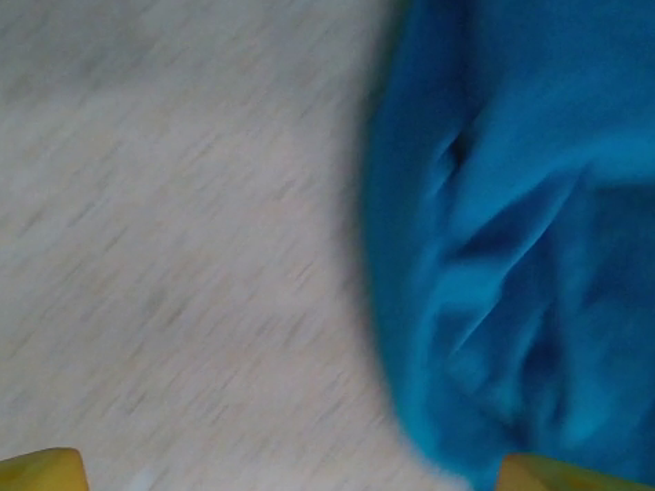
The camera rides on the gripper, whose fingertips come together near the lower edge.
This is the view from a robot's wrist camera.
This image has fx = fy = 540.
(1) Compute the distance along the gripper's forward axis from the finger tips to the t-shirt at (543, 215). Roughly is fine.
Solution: Approx. 12 centimeters.
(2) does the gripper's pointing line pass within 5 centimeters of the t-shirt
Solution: No.
